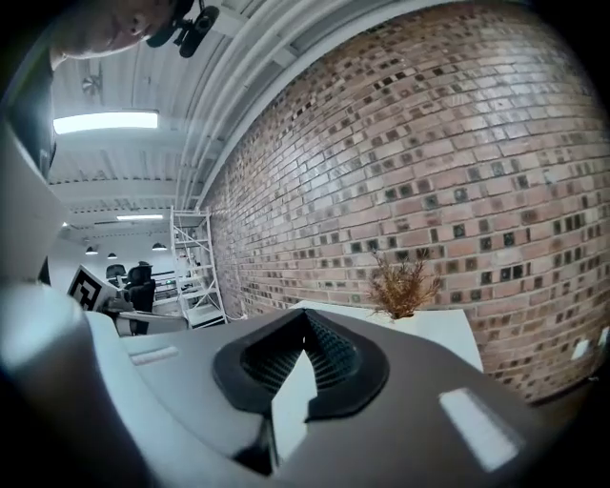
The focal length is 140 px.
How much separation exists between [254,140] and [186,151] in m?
1.16

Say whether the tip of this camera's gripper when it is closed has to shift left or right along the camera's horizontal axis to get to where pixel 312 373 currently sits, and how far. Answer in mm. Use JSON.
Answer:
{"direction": "right", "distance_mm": 24}

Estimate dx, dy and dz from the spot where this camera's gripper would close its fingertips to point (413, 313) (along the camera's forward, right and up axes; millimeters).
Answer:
(233, 322, -162)

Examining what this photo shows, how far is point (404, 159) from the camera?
0.45 metres

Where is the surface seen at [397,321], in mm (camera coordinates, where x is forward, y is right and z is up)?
(346, 269, -239)

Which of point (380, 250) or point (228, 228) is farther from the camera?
point (228, 228)

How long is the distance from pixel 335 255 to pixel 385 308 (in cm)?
36.0

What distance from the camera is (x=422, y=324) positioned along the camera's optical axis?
1.220ft

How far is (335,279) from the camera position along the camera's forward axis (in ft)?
2.32

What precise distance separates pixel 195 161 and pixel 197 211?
30.46 inches

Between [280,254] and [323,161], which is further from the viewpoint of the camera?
[280,254]

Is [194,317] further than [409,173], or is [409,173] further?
[194,317]

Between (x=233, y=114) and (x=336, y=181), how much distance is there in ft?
6.55

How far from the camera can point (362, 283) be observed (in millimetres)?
613

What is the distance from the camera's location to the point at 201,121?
1.36m

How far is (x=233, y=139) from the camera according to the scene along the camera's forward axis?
1.46m

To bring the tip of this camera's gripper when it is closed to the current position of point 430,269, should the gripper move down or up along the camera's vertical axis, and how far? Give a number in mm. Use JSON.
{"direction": "down", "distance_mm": 55}

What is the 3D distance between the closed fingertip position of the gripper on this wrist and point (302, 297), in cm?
82.2

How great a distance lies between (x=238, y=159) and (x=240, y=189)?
0.36 meters

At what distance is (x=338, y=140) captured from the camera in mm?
623

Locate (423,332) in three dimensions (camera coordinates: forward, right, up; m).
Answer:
(0.336, 0.376, -0.294)

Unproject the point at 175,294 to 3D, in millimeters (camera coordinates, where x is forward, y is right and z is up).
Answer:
(2574, -3041, -1288)

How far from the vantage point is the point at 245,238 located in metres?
1.30

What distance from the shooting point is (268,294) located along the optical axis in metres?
1.12

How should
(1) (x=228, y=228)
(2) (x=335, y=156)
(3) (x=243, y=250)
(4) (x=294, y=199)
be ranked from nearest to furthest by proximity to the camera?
(2) (x=335, y=156), (4) (x=294, y=199), (3) (x=243, y=250), (1) (x=228, y=228)

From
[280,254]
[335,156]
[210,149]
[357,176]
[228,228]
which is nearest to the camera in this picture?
[357,176]

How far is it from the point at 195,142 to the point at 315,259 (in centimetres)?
240.7
